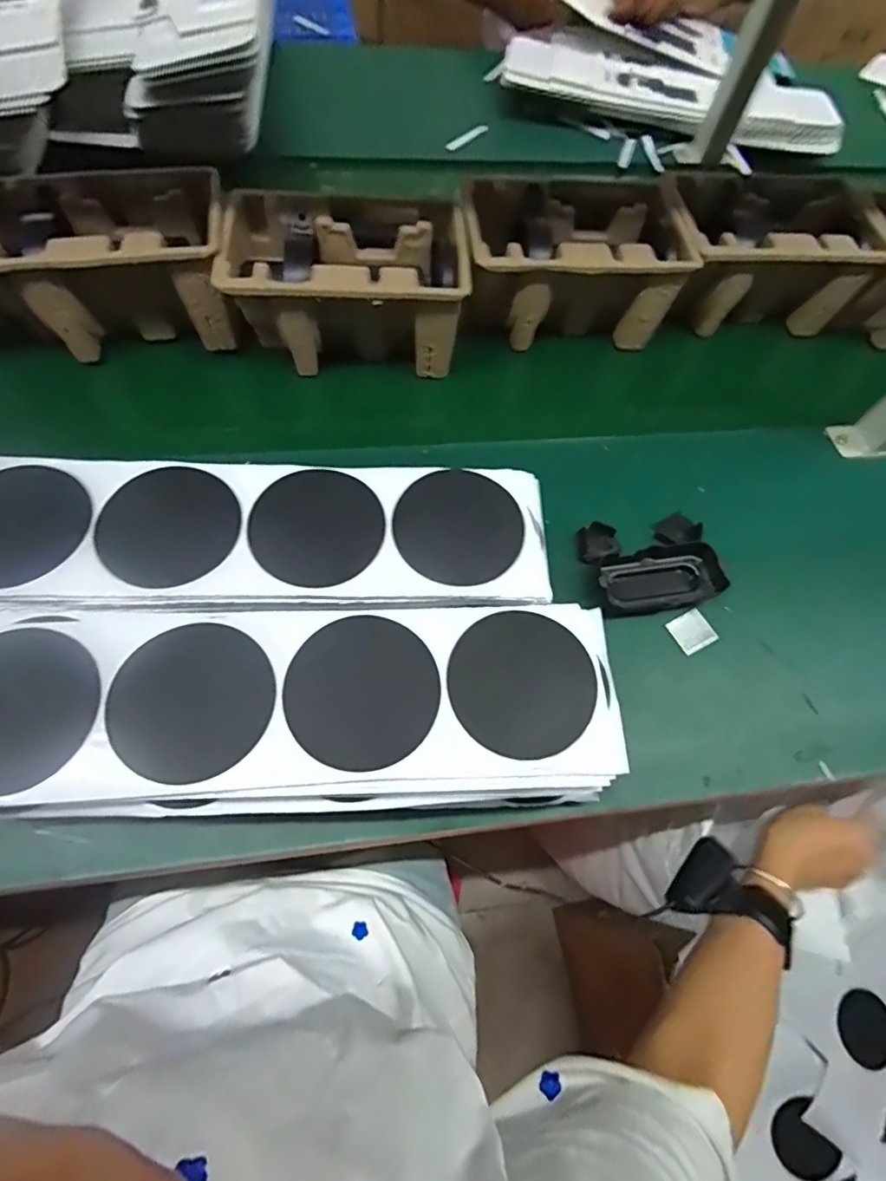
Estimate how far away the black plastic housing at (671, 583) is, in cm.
46.1
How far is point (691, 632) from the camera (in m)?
0.448
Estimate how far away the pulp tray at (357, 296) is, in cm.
53.1
